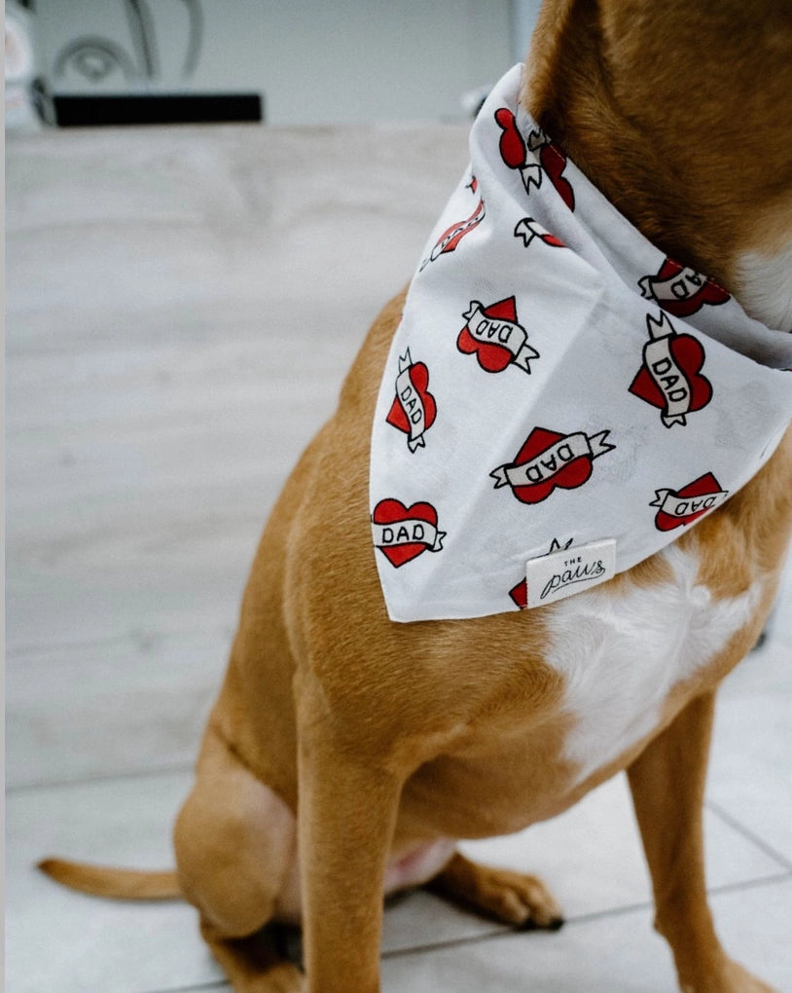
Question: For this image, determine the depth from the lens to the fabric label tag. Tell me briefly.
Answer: It's roughly 60.8 cm from the lens.

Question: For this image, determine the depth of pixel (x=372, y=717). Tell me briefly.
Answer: It's roughly 63.6 cm from the lens.

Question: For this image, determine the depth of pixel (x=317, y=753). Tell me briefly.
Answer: It's roughly 66.3 cm from the lens.

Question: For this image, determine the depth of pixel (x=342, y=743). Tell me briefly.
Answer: It's roughly 65.1 cm from the lens.

